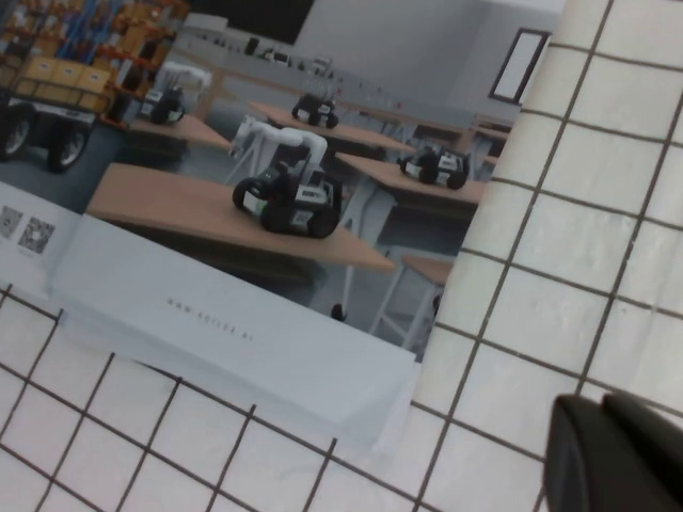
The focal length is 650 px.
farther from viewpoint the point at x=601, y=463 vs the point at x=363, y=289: The point at x=363, y=289.
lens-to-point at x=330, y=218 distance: 14 inches.
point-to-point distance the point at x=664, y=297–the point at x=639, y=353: 1 inch.
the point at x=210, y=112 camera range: 15 inches.
